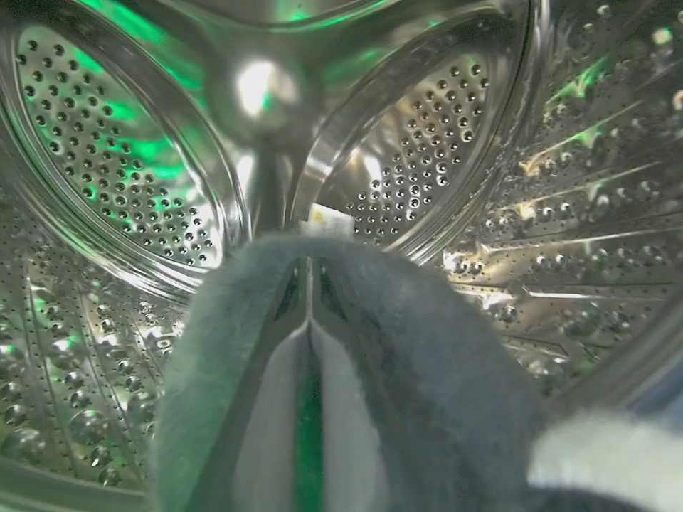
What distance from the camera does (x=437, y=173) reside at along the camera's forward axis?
0.42 meters

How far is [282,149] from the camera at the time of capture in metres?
0.34

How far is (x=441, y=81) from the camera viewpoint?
0.39 metres

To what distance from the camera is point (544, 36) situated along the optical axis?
344 mm

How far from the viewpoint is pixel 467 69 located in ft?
1.26

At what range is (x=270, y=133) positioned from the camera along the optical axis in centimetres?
33.4

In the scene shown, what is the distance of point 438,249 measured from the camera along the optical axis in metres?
0.42

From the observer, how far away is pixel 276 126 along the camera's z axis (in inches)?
13.16

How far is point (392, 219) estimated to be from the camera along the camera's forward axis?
16.55 inches
